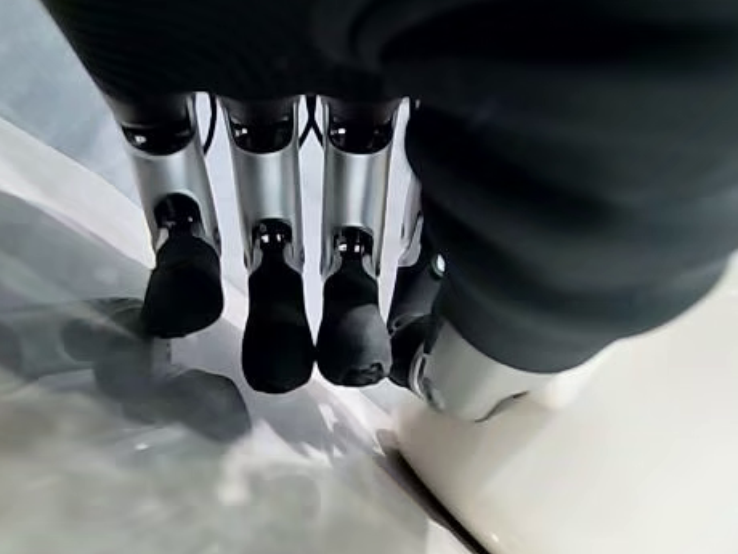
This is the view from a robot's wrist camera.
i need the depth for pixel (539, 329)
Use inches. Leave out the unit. 3.3
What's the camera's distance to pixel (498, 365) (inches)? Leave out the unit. 3.9
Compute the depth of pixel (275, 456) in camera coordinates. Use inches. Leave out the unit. 4.3
